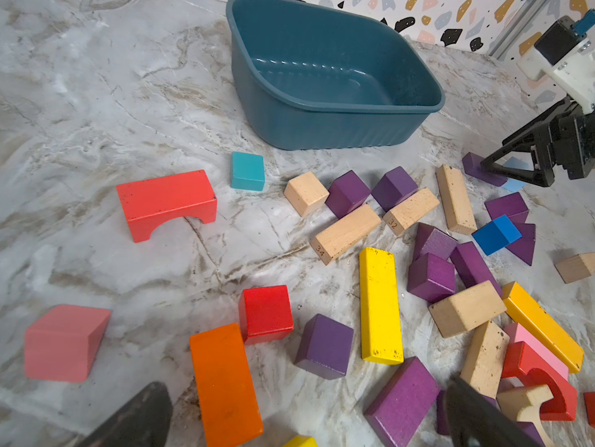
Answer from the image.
Give the straight-line distance between the yellow bar seen at (380,303) and the tool tip. I need it in cm.
14.0 cm
Compute the distance along the gripper's forward axis from the finger tips to the teal storage bin seen at (323,127). I need it in cm.
21.6 cm
How far does the arm still need to advance before the fingertips are even with the orange bar seen at (223,386) in cm?
3.8 cm
To aim at the teal storage bin seen at (323,127), where should the TCP go, across and up or down in cm?
Right 1.4 cm / up 5.4 cm
The orange bar seen at (223,386), left of the hand or right of it?
Left
